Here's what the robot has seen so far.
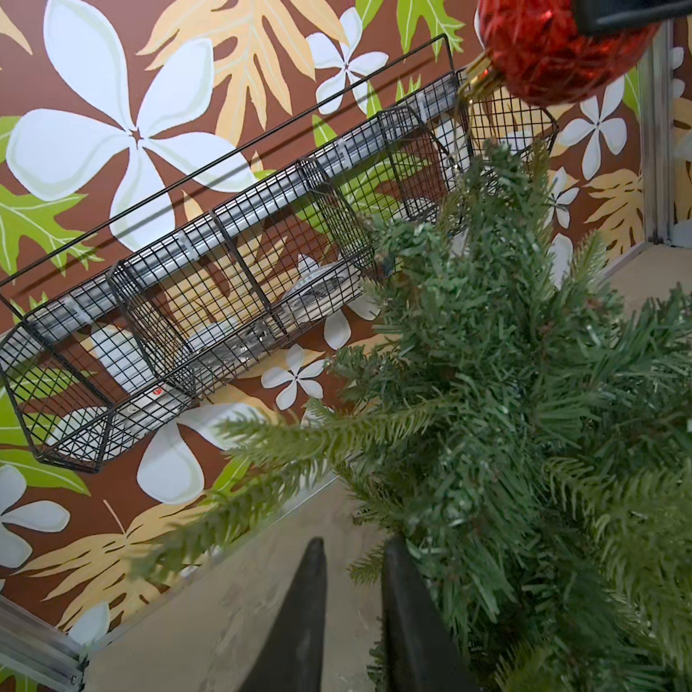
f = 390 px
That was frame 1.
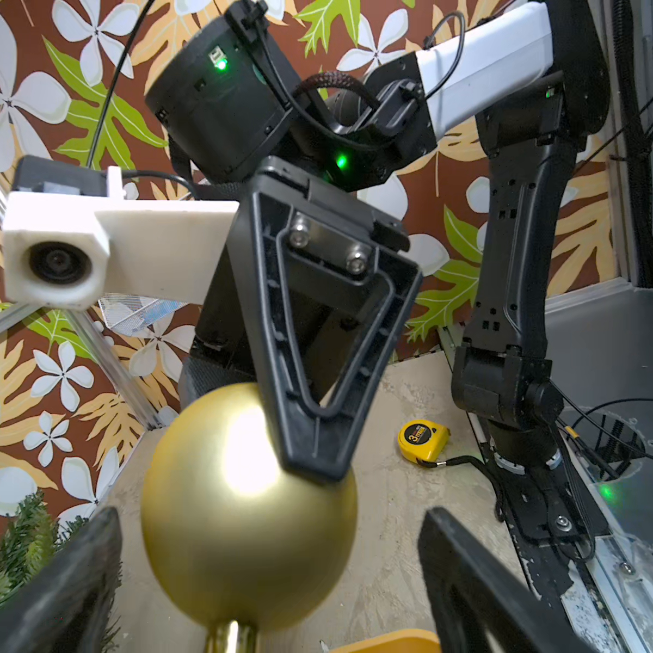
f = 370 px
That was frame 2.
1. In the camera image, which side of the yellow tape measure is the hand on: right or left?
Left
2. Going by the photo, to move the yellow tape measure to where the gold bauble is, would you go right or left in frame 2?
Left
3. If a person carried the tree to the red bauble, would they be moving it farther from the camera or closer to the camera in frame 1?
Closer
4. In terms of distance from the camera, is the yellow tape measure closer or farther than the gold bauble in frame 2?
Farther
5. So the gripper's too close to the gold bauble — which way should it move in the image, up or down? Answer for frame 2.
Down
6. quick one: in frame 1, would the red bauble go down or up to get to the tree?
Down
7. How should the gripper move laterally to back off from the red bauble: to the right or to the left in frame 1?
Left
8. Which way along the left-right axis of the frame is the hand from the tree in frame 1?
Left
